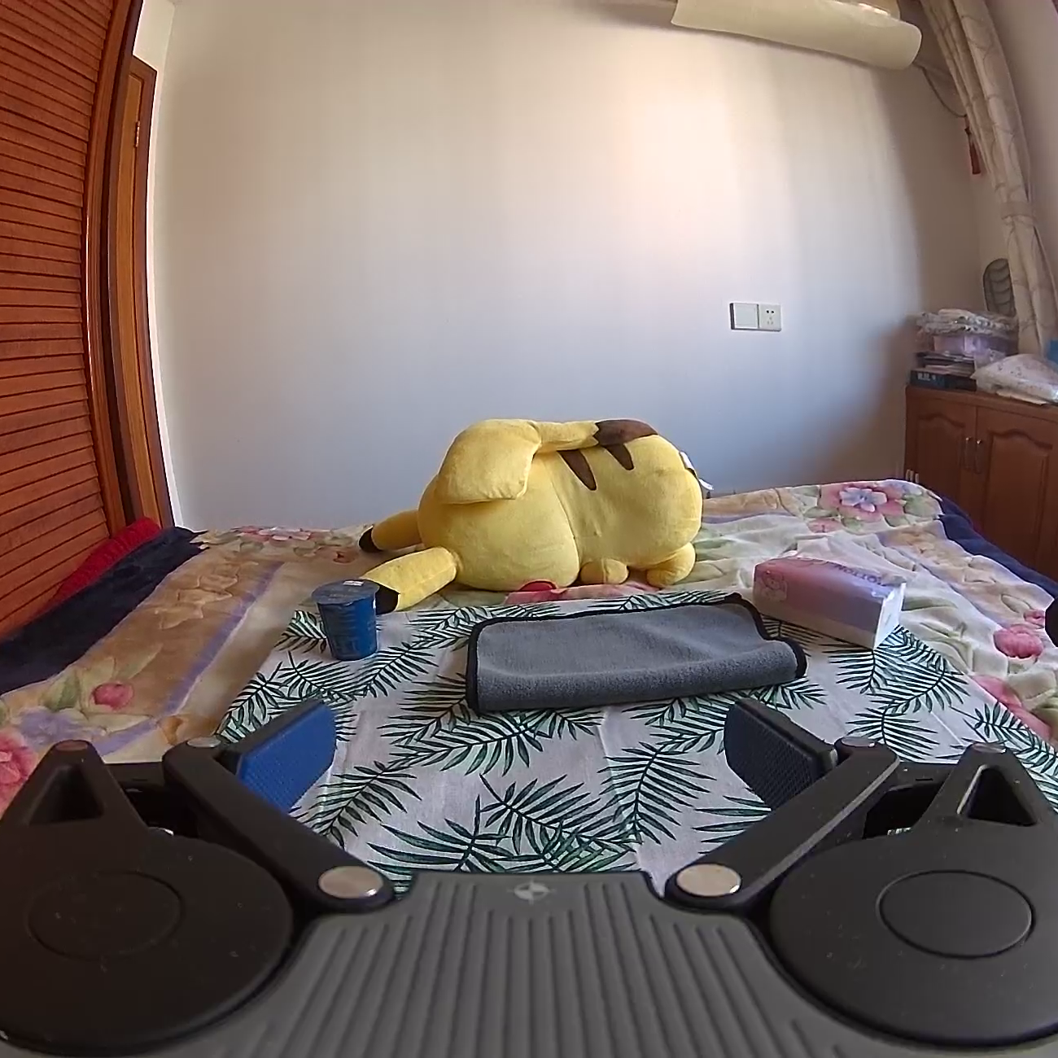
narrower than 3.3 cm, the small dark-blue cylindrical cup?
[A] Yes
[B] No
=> [B] No
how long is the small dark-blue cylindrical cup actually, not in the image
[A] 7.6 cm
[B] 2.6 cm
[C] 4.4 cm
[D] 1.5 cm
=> [A] 7.6 cm
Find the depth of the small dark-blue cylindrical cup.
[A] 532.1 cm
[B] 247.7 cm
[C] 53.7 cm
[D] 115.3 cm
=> [C] 53.7 cm
